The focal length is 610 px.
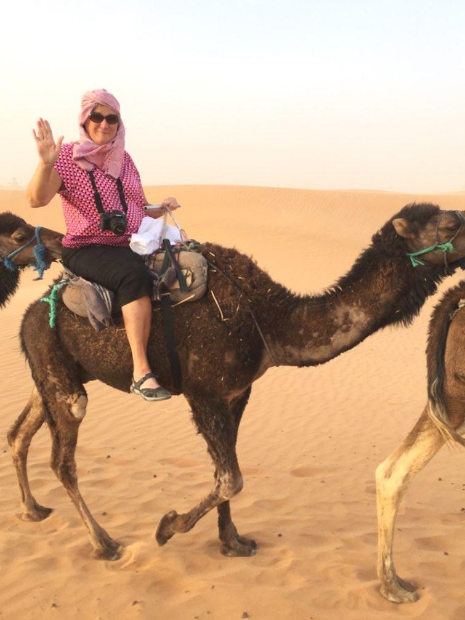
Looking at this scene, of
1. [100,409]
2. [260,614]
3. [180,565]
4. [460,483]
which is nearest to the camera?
[260,614]

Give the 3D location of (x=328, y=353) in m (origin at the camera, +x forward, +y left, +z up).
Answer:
(3.97, -0.63, -0.28)

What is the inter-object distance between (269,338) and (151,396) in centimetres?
87

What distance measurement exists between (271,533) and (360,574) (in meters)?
1.06

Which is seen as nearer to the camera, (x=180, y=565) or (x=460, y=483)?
(x=180, y=565)

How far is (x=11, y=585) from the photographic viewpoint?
13.9 ft

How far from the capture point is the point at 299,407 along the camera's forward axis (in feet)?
32.4

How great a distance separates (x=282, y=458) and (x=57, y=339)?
3.74m

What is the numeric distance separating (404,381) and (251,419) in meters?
3.64

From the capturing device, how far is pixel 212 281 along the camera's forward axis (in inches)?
163

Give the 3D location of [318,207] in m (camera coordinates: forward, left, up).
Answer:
(39.86, -5.65, 6.70)

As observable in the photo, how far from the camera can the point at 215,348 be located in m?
4.04

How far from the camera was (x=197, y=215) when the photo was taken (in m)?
34.8

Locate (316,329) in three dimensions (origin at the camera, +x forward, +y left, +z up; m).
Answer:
(3.97, -0.55, -0.12)

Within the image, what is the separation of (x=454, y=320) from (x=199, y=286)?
1641mm

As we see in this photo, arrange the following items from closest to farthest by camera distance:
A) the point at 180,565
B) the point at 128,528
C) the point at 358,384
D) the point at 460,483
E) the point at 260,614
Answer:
1. the point at 260,614
2. the point at 180,565
3. the point at 128,528
4. the point at 460,483
5. the point at 358,384

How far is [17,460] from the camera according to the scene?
5.58 meters

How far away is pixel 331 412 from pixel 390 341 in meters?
6.13

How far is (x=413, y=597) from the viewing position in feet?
12.8

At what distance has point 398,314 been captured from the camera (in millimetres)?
3832

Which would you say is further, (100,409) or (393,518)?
(100,409)

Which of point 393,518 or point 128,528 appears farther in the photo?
point 128,528

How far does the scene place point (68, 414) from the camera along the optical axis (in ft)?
15.9
